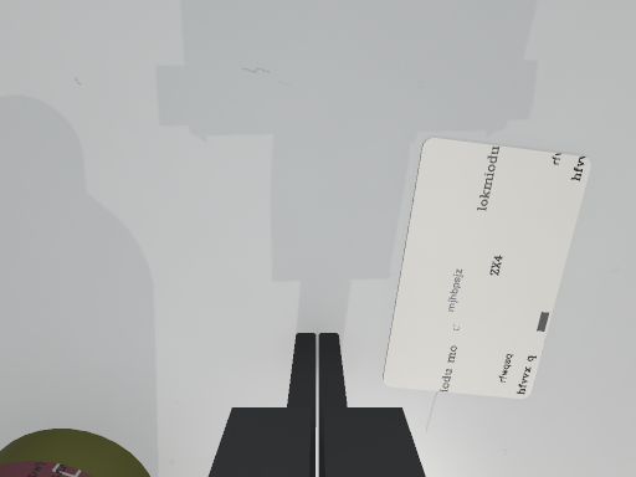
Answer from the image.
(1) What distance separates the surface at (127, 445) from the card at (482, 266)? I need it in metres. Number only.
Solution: 0.141
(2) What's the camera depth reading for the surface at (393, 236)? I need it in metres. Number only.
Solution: 0.126
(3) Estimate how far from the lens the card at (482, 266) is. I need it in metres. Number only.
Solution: 0.128
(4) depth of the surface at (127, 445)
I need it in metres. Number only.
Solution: 0.140
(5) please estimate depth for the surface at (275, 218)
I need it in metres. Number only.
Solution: 0.124
